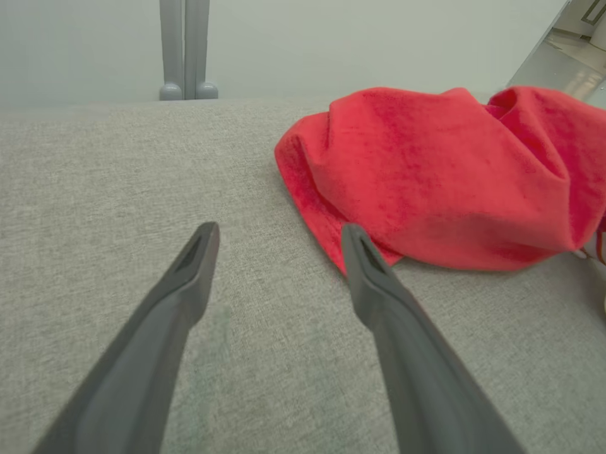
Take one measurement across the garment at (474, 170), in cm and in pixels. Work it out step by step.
Actual size ~ 9.6 cm
Opposite edges: (474, 99), (475, 268)
Size in pixels = sqrt((475 - 474)**2 + (268 - 99)**2) = 169 px
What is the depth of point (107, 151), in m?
0.213
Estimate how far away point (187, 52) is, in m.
0.521
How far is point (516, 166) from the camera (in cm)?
15.7
